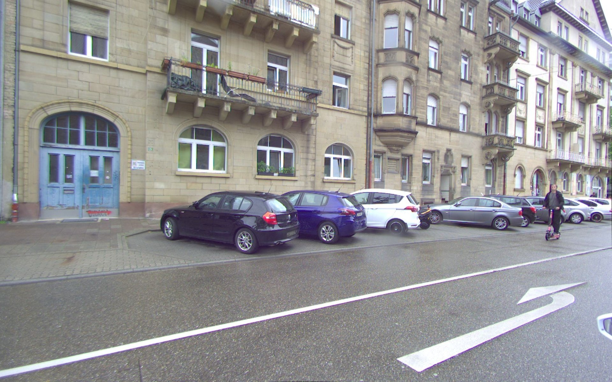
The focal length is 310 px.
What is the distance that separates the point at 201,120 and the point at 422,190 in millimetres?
14524

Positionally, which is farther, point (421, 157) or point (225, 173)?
point (421, 157)

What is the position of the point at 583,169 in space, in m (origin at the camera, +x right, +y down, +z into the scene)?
(30.45, -2.57, 34.76)

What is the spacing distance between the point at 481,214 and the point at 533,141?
808 inches

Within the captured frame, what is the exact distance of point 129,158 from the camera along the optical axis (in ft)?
38.7

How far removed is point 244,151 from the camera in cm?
1375

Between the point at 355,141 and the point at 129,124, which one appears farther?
the point at 355,141

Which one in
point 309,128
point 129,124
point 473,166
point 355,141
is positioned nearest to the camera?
point 129,124

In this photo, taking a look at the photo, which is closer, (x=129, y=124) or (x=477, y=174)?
(x=129, y=124)

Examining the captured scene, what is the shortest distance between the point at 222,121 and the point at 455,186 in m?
17.2

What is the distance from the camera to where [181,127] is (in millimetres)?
12554

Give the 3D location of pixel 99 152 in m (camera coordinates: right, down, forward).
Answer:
(-7.66, -1.43, 11.52)

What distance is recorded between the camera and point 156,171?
1195cm

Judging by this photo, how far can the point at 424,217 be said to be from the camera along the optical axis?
42.7ft

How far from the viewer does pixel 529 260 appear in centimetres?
709

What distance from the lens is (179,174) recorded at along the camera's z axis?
1239 centimetres

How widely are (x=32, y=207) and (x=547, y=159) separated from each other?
3718 centimetres

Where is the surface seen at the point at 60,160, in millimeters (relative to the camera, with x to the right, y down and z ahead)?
(-8660, -1084, 10961)

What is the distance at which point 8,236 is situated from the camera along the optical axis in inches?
300

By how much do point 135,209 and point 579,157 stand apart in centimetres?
3989

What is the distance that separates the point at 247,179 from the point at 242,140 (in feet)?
5.45

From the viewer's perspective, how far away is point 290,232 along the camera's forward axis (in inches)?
315

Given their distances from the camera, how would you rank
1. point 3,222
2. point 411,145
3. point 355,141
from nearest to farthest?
point 3,222
point 355,141
point 411,145
